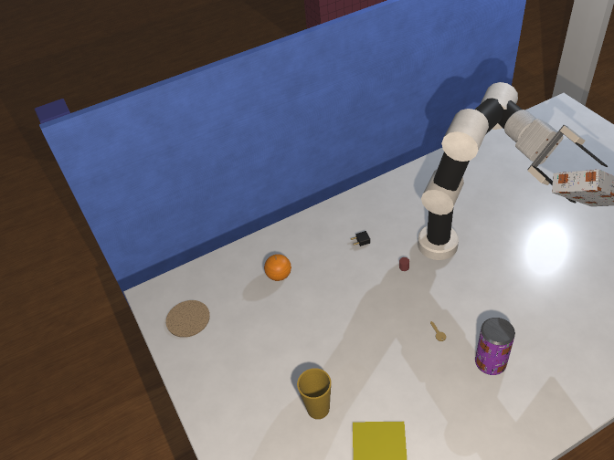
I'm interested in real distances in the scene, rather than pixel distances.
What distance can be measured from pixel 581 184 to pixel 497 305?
14.71 inches

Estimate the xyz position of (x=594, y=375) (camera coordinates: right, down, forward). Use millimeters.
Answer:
(593, 301, 1281)

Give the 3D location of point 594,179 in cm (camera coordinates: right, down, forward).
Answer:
(53.0, -9.3, 114.5)

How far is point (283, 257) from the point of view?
1505 millimetres

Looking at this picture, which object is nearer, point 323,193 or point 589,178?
point 589,178

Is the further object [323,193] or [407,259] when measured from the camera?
[323,193]

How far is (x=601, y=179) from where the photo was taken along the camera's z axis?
114.8 centimetres

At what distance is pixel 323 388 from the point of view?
126.5 centimetres

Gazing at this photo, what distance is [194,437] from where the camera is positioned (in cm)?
127.0

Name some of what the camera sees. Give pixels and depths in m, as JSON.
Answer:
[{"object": "coaster", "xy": [187, 318], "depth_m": 1.471}, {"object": "can", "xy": [494, 346], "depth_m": 1.223}, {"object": "box", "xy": [594, 188], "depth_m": 1.142}, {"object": "cup", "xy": [315, 387], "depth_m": 1.272}]

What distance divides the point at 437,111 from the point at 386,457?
4.034 ft

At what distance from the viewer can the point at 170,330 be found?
145.2 centimetres

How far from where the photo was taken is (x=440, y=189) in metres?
1.373

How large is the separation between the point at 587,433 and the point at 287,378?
0.607 m

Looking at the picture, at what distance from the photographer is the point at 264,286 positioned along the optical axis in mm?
1523

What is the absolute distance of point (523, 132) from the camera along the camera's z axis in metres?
1.336

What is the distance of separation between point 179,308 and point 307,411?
0.423 metres

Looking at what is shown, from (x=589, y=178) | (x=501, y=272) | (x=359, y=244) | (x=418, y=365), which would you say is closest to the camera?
(x=589, y=178)
